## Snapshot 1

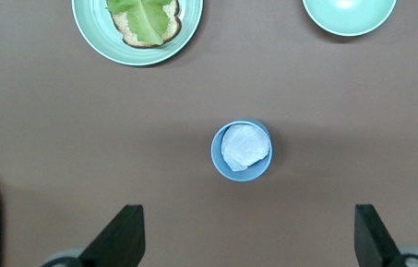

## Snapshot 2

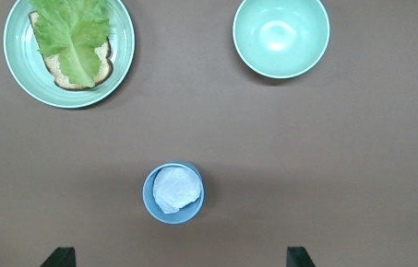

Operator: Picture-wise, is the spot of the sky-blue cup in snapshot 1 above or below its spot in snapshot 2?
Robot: above
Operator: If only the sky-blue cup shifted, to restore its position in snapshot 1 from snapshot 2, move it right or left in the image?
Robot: right
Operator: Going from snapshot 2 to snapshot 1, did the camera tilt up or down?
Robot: down
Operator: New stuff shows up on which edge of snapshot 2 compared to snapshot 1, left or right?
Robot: right
